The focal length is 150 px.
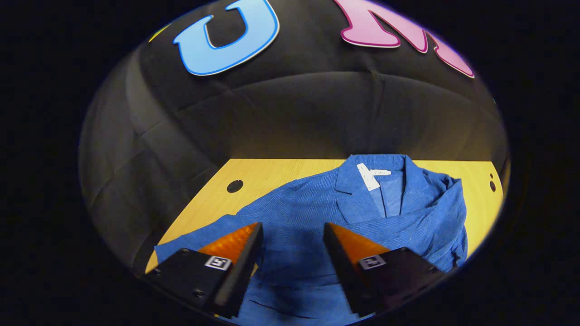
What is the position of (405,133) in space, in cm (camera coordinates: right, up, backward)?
(27.0, 8.8, -25.5)

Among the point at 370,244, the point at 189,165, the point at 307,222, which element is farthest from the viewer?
the point at 189,165

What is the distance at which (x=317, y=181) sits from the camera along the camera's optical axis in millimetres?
323

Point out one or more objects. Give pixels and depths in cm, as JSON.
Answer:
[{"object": "white tag", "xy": [366, 176], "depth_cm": 30.2}, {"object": "blue jacket", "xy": [316, 217], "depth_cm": 24.2}, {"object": "yellow table", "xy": [271, 170], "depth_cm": 41.2}]

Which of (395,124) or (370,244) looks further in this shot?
(395,124)

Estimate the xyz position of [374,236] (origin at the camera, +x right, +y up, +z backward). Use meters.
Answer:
(0.131, -0.124, -0.175)

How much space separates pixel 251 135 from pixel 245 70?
0.209 m

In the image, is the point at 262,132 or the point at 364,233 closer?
the point at 364,233

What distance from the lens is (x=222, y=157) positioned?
523 mm

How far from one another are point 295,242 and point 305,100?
306mm

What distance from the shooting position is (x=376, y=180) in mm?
287

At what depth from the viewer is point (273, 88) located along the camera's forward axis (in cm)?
26.6

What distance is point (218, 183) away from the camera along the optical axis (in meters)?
0.410

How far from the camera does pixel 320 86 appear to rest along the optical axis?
0.241m

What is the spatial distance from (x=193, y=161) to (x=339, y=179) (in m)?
0.542

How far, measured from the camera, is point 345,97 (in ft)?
0.803

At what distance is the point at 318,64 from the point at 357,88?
91 mm

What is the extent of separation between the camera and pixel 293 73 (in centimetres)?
22.8
